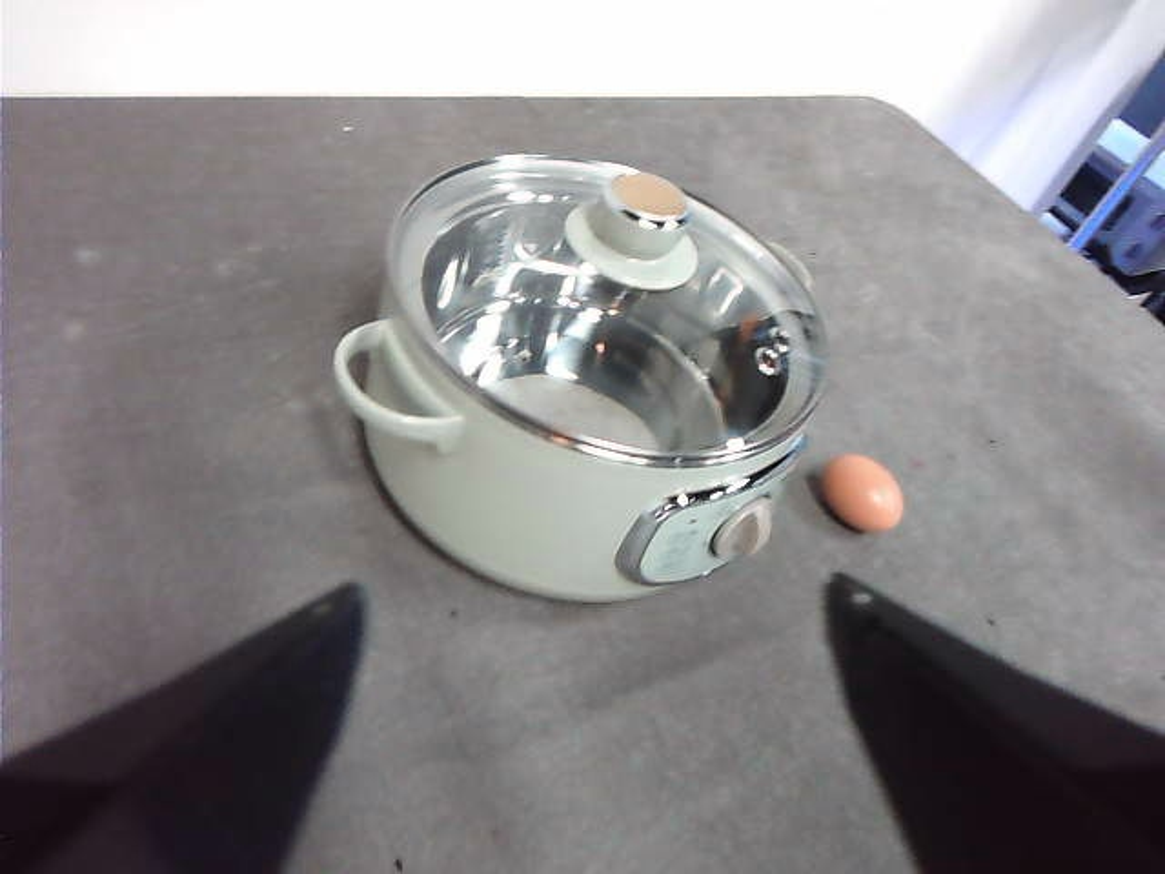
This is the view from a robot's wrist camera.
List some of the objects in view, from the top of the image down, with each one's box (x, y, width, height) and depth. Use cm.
white electric cooking pot: [335, 155, 490, 446]; 54.8 cm
brown egg: [821, 453, 82, 79]; 54.4 cm

